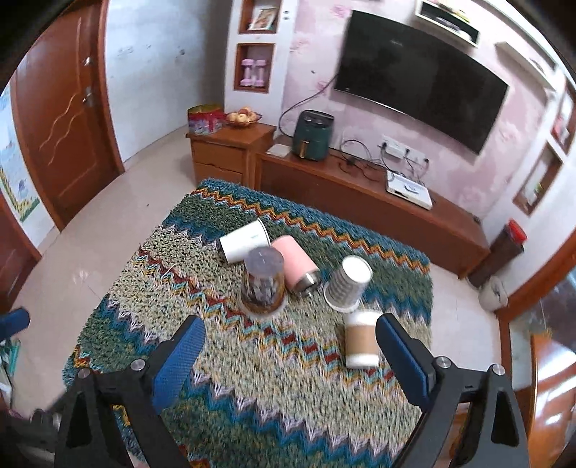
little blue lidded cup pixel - Little blue lidded cup not found
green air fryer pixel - (x=311, y=135)
